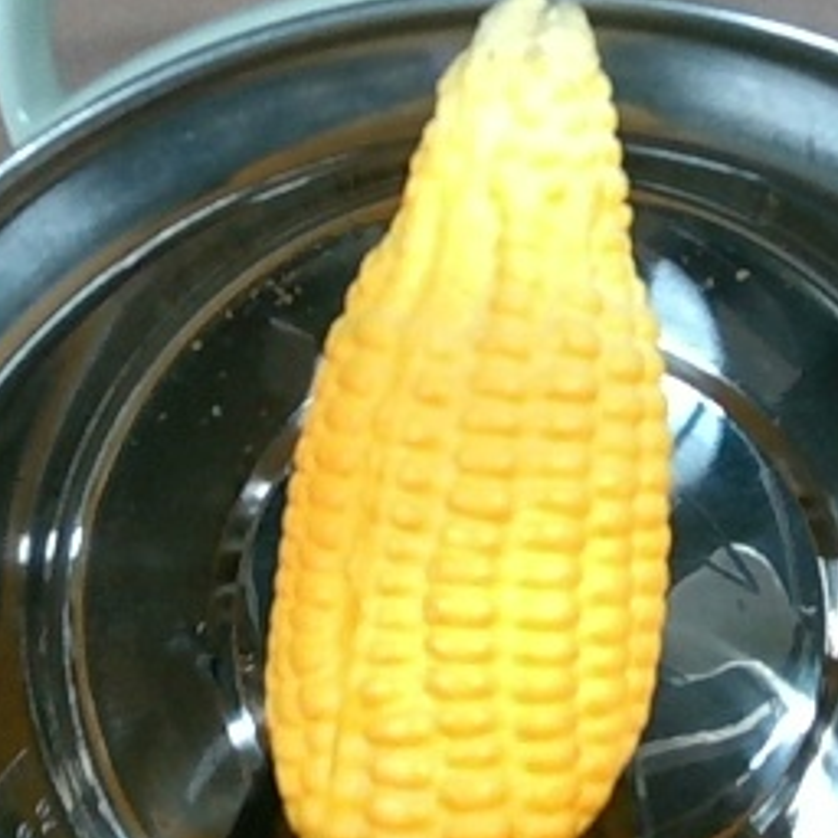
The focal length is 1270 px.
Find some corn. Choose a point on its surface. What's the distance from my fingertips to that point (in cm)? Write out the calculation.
Where the fingertips would meet: pixel (451, 803), depth ≈ 16.4 cm
Corn: pixel (479, 518), depth ≈ 12.8 cm
Ahead = object depth − fingertip depth = 12.8 − 16.4 = -3.6 cm
Right of the fingertips ≈ 0.5 cm
Down from the fingertips ≈ -4.2 cm
Total distance = √(ahead² + right² + down²) = √((-3.6)² + 0.5² + (-4.2)²) = 5.6 cm
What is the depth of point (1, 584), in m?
0.206
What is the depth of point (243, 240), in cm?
19.2
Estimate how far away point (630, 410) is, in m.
0.133
